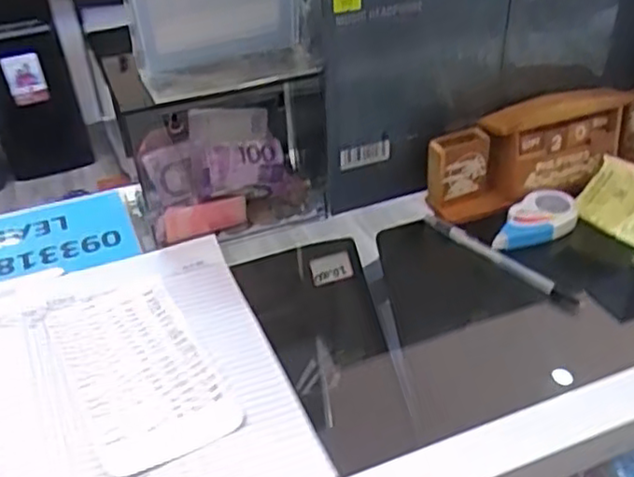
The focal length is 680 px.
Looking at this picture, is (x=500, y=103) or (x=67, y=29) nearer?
(x=500, y=103)

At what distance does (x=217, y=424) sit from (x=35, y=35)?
1962 mm

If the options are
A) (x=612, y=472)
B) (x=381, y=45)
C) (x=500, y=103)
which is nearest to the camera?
(x=381, y=45)

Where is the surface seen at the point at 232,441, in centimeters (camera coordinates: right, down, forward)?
(-5.1, 12.2, 40.9)

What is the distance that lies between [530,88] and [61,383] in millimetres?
460

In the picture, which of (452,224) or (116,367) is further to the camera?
(452,224)

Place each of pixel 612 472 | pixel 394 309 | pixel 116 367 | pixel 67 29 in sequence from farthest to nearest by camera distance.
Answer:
pixel 67 29 → pixel 612 472 → pixel 394 309 → pixel 116 367

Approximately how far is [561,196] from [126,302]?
14.62 inches

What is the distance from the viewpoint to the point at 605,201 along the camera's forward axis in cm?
59.0

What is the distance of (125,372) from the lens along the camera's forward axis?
0.450 meters

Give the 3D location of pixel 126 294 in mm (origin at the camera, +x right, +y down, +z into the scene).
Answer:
(-140, 41, 508)

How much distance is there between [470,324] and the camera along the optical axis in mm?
752

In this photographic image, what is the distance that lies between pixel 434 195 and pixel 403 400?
0.247 metres

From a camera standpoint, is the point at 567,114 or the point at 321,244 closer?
the point at 567,114

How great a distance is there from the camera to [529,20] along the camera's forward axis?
564 mm

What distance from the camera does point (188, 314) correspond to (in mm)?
491

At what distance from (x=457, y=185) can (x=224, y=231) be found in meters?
0.200

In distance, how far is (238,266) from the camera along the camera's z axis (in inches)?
24.41

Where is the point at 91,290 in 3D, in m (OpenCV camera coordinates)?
(-0.168, 0.039, 0.515)

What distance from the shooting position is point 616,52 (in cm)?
61.3

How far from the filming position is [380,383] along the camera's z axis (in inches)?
27.75

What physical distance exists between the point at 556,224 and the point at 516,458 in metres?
0.225

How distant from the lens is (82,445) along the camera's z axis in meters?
0.402
